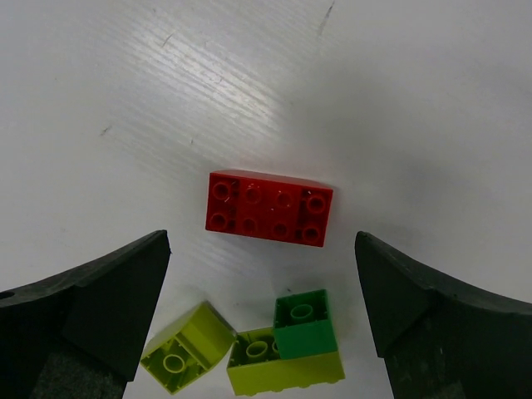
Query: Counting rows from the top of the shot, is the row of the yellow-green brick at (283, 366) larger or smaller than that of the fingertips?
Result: larger
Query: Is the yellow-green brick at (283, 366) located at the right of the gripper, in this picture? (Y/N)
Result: Y
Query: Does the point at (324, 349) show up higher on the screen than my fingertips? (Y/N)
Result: N
